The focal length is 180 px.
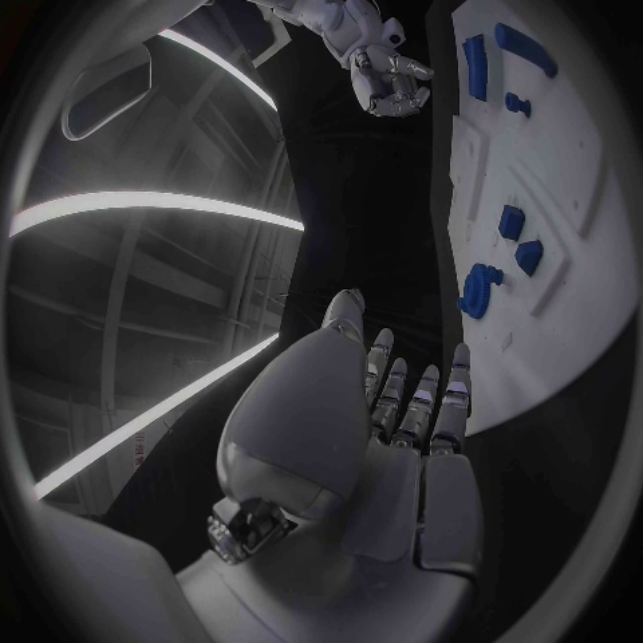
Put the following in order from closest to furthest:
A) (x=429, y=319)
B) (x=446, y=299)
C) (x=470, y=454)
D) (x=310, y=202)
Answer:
1. (x=470, y=454)
2. (x=446, y=299)
3. (x=429, y=319)
4. (x=310, y=202)

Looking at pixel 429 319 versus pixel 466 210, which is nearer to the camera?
pixel 466 210

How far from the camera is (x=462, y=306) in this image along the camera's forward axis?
0.718ft

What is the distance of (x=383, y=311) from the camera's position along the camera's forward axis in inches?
49.51

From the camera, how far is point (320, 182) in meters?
1.444

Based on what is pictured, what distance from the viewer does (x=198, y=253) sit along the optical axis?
6.923 feet

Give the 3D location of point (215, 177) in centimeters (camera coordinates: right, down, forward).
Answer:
(-167.5, -176.7, 211.8)

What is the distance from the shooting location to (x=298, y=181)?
1.521 meters

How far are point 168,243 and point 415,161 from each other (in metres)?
2.727

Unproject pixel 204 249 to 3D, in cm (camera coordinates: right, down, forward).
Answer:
(-173.0, -82.6, 217.5)

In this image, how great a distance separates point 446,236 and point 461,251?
0.455ft

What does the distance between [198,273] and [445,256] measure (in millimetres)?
2791

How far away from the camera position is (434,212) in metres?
0.496

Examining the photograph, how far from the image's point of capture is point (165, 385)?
74.42 inches

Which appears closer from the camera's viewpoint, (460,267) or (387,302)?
(460,267)

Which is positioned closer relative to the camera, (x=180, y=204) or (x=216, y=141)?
(x=180, y=204)

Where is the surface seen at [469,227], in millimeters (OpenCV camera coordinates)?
(240, -125, 223)

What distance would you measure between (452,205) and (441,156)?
0.643ft

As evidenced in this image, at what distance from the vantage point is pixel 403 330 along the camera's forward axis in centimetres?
113.1

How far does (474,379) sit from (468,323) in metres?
0.075

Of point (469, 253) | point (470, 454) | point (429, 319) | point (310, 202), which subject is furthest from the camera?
point (310, 202)

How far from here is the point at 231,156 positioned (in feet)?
7.327

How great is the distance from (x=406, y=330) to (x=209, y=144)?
3.217 meters
